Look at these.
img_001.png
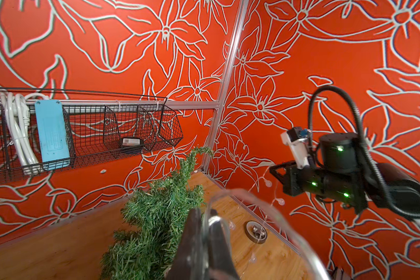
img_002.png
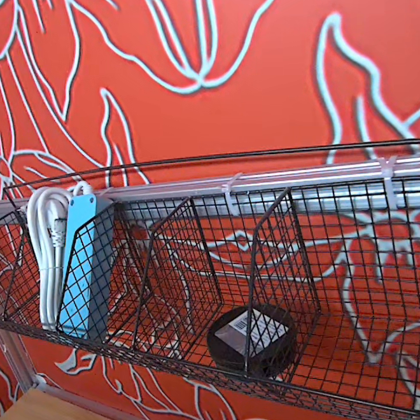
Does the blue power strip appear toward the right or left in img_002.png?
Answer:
left
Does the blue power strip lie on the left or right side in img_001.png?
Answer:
left
